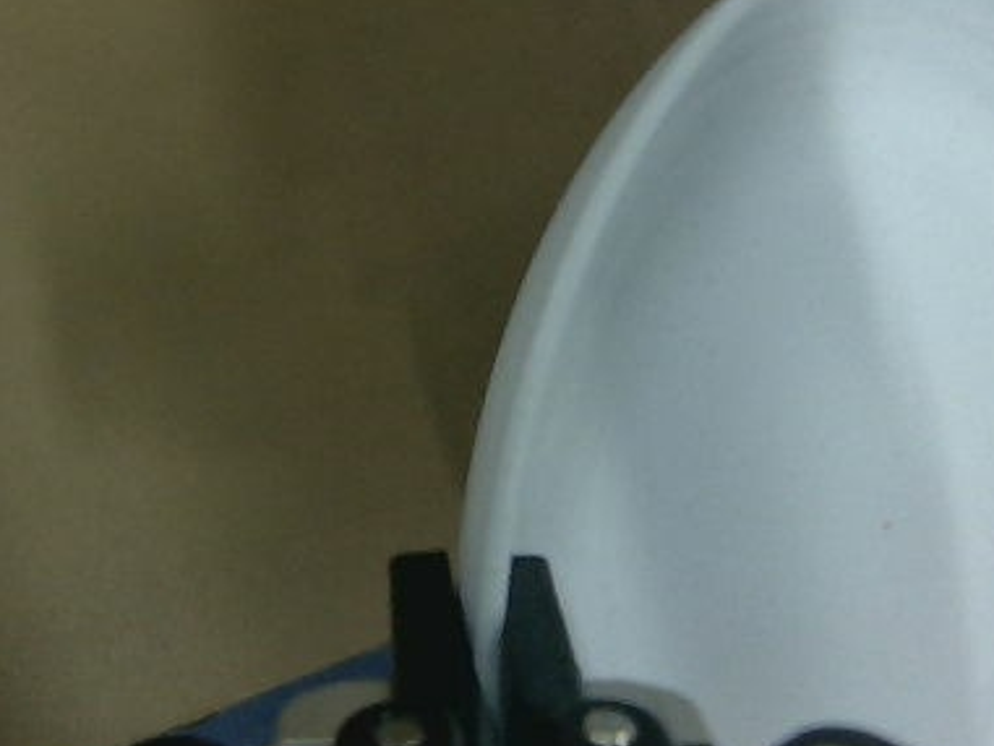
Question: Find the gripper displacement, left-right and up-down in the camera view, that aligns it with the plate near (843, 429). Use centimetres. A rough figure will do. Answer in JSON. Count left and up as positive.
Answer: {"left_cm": -7, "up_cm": 1}

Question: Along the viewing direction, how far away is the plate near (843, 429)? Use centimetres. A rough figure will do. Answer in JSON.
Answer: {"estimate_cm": 22}

